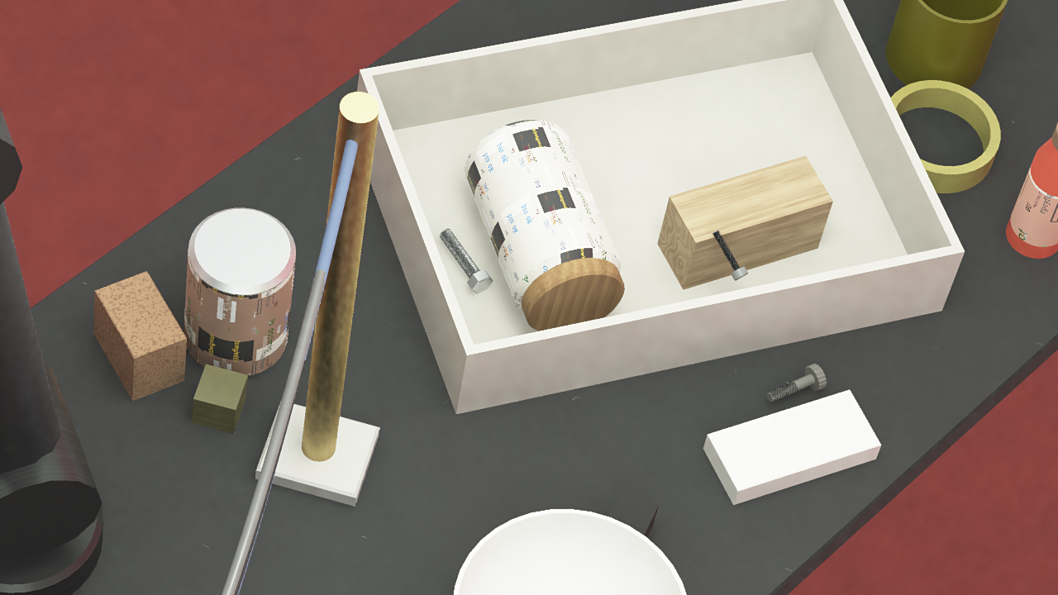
[request] How far does the bolt at x=466, y=263 lie from the point of view of this shot (feet)?
[reply] around 7.8 feet
[request] From the bolt at x=466, y=263, how far is the block at x=745, y=221 (feet)?
[reply] around 0.7 feet
[request] Does point x=408, y=20 sit beyond the 9 feet mark from the camera? Write 1 for yes and 0 for no.
[reply] 1
[request] Where along the depth axis is point x=464, y=286, counting from the camera (feet)?
[reply] around 7.8 feet
[request] Work out how far point x=407, y=163 is from the camera's viewpoint. Report lengths in feet.
[reply] around 8.0 feet
